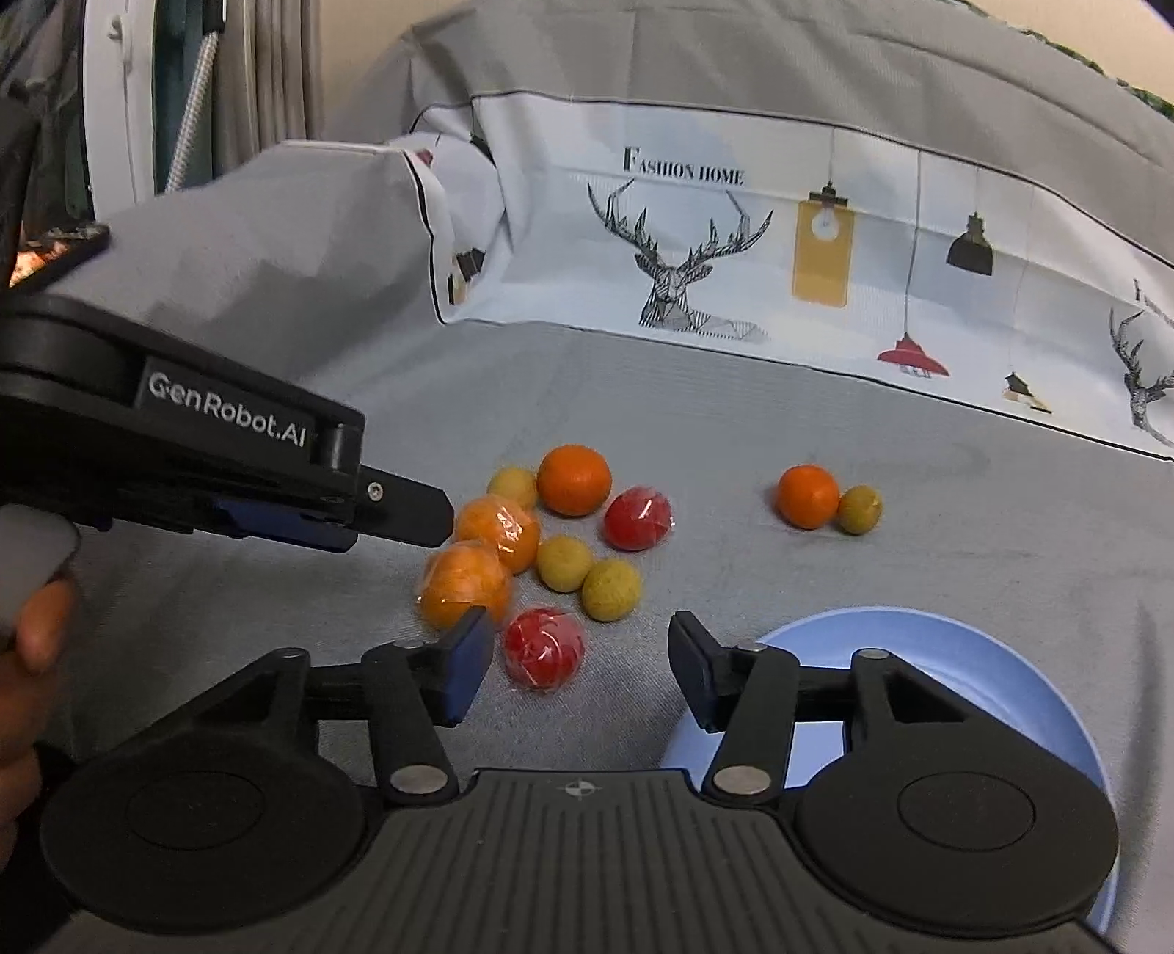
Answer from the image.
Query: Trading the positions of the yellow-green ball and the wrapped red fruit near (x=545, y=648), which of them, the yellow-green ball or the wrapped red fruit near (x=545, y=648), moves to the left?
Result: The yellow-green ball
Query: If you were aiming the camera, would you swing it right or left to put the yellow-green ball dead centre?
Result: Right
